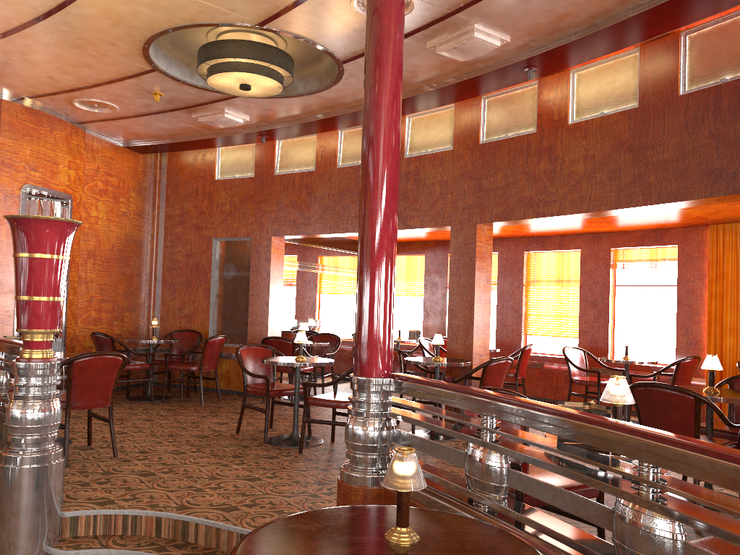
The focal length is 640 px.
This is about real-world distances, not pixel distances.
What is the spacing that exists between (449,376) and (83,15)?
4426mm

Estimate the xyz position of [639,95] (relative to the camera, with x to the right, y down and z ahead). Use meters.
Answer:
(2.10, -1.49, 5.00)

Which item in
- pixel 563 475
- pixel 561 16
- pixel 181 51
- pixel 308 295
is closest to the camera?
pixel 563 475

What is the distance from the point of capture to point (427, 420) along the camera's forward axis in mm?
3022

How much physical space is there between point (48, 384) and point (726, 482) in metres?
3.19

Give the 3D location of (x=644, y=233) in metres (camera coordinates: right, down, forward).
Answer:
(3.34, -0.64, 7.81)

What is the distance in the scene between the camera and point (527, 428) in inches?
129

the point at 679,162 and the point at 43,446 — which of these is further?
the point at 679,162

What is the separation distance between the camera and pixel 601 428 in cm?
205

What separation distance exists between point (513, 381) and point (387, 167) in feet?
20.9

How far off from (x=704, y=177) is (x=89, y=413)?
16.3 ft

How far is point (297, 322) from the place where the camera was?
8.87m

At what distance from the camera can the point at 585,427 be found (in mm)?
2113

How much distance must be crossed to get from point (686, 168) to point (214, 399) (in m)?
5.76

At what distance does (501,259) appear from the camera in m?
9.24

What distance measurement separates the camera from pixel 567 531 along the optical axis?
7.30 feet

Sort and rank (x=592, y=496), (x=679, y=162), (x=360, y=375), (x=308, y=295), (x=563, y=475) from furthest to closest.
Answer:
(x=308, y=295)
(x=679, y=162)
(x=360, y=375)
(x=592, y=496)
(x=563, y=475)

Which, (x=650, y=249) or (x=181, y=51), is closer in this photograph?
(x=181, y=51)

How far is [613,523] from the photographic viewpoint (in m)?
1.99

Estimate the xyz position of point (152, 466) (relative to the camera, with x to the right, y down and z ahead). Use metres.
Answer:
(-1.57, 1.30, 4.63)

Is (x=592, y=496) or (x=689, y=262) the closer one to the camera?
(x=592, y=496)

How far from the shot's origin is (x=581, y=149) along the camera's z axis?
5421mm

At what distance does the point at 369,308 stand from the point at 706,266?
5495 millimetres
